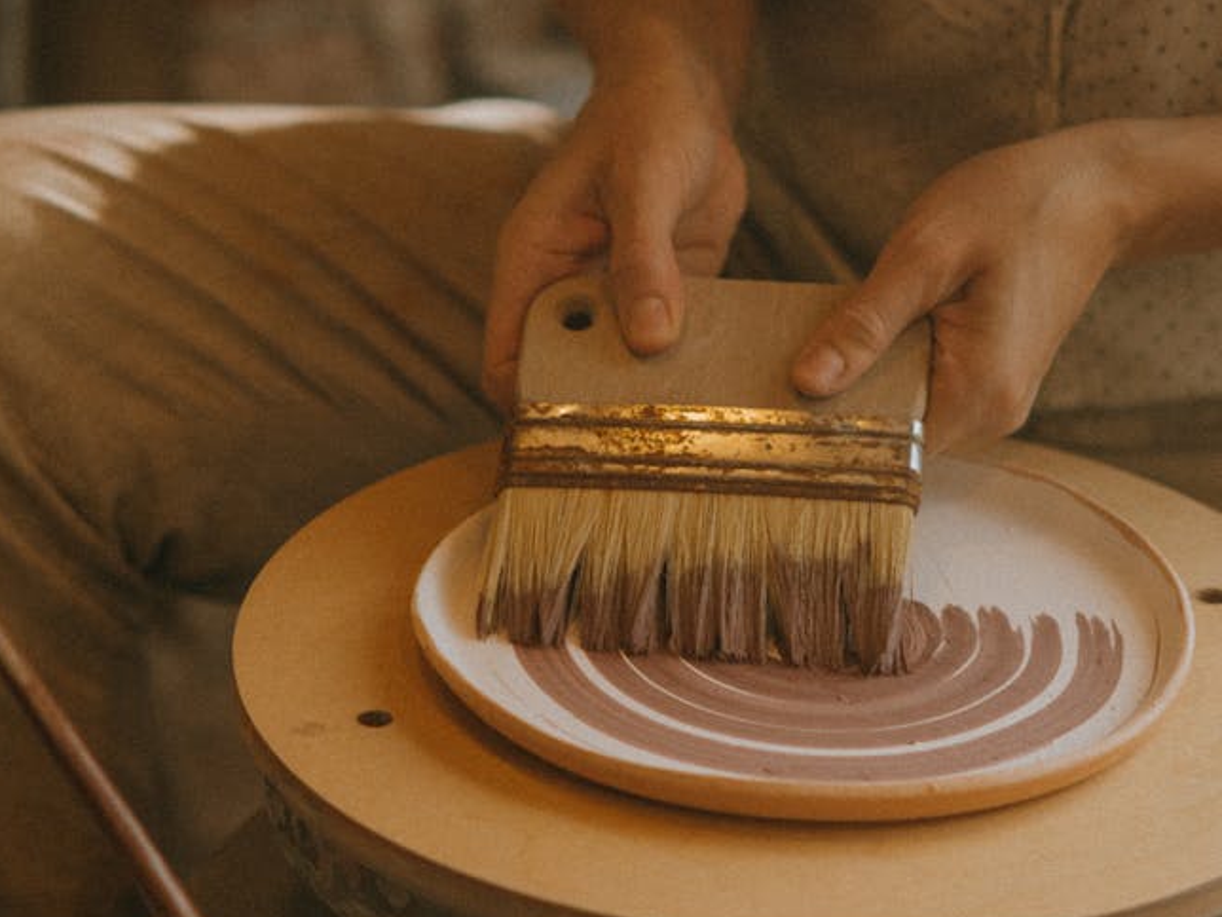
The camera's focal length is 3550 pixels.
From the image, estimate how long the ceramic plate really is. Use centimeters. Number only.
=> 20.9
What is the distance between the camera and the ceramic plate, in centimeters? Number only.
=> 102.1
